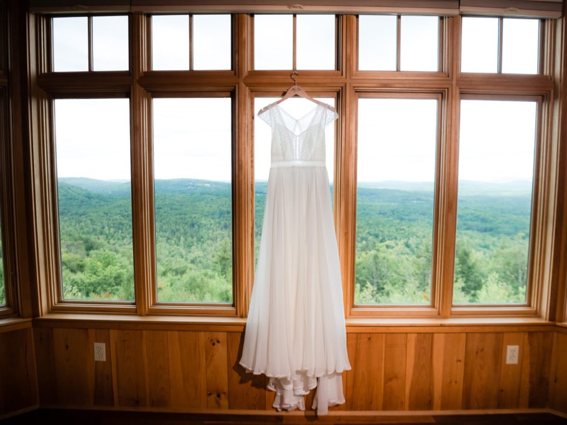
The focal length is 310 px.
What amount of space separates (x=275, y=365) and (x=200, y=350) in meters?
0.54

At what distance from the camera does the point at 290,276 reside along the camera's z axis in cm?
166

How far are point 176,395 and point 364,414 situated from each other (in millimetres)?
1144

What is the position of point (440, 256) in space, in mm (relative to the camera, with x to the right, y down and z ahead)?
(956, 269, 1867)

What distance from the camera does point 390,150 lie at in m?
1.87

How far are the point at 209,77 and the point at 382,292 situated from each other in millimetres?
1663

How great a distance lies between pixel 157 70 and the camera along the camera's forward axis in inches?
74.8

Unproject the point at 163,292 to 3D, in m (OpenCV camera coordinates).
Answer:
(-0.75, 0.51, 1.99)

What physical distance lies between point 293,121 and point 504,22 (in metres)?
1.41

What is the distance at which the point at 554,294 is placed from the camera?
6.02 feet

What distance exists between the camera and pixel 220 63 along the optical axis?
1875mm

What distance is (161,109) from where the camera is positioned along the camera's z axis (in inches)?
75.8

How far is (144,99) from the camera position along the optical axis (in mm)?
1890

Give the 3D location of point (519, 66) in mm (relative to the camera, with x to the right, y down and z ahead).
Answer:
(1416, -872, 1824)

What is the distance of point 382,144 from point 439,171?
0.38 meters

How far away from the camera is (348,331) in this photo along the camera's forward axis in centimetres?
182

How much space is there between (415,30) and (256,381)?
2291 mm

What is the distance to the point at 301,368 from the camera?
162 cm
